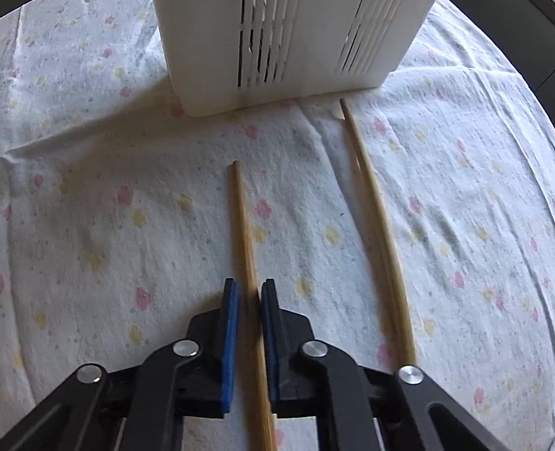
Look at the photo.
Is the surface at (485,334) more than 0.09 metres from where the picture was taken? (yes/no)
Yes.
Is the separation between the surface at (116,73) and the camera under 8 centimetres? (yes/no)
No.
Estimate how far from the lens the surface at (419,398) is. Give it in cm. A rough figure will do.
6 centimetres.
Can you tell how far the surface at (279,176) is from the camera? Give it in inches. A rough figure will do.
6 inches.
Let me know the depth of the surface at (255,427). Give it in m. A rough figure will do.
0.11 metres.
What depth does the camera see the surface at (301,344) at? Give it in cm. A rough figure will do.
8 centimetres.
